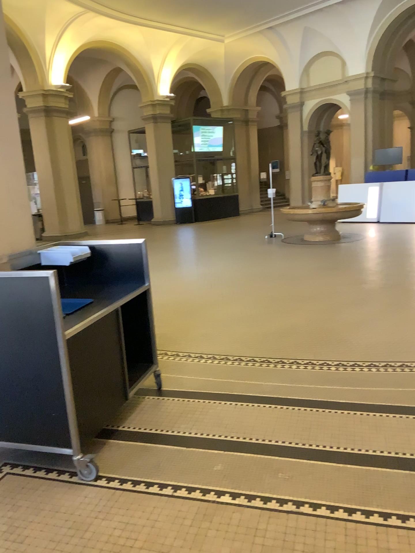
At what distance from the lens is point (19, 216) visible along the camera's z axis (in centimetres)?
337

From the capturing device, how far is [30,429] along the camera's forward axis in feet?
8.61

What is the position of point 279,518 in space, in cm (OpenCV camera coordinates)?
(33, 115, 212)

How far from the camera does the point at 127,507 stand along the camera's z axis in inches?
91.1

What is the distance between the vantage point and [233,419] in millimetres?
3076

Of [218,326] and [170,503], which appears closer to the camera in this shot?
[170,503]

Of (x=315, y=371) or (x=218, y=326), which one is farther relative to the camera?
(x=218, y=326)

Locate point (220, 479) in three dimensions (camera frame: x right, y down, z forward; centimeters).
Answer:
(7, 111, 244)

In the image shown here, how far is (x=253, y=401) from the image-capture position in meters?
3.31

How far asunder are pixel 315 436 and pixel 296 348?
150cm

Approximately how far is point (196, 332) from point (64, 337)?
96.9 inches

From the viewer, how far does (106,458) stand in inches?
107

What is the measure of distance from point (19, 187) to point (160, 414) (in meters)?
1.93

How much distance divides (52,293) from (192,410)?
1404 millimetres

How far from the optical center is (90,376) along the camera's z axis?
2.71 m

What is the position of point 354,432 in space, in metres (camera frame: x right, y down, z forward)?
(0.90, 0.99, 2.81)

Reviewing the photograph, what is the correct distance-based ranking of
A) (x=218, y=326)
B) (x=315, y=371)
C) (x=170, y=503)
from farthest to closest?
1. (x=218, y=326)
2. (x=315, y=371)
3. (x=170, y=503)

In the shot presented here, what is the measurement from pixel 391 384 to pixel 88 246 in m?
2.52

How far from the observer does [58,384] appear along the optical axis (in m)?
2.48

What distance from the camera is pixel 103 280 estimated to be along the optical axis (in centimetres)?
356

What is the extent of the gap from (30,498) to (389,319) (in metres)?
3.73

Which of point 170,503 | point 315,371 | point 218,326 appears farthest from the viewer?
point 218,326
